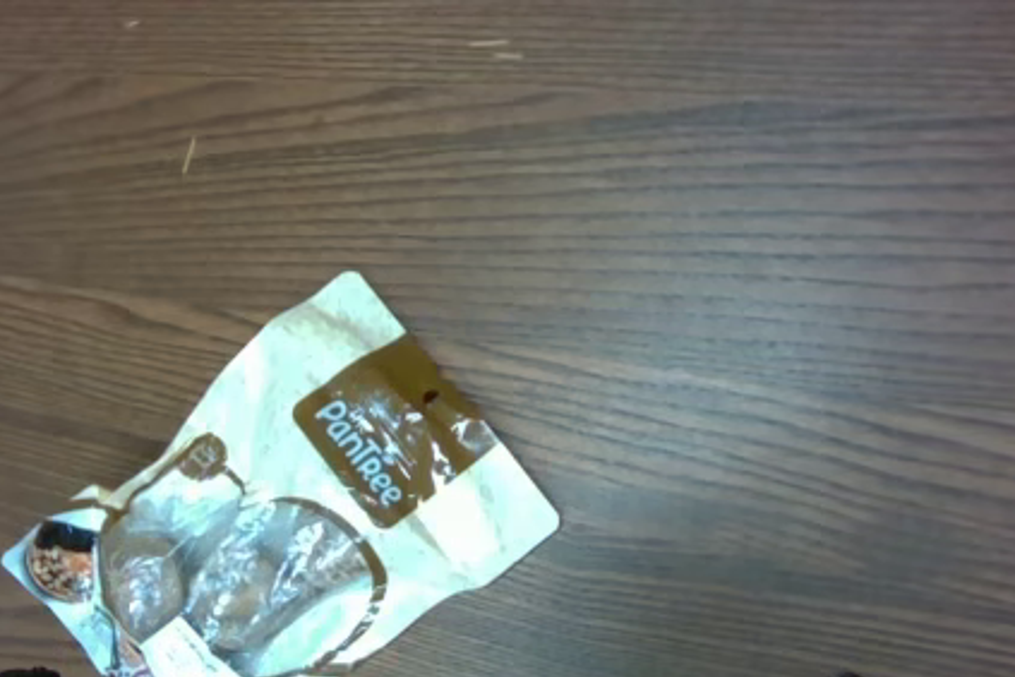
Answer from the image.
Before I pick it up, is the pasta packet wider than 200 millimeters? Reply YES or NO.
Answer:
NO
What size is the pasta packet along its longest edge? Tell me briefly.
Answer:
Around 220 millimeters, longest side.
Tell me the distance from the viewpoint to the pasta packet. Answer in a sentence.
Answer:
That's 347 millimeters.
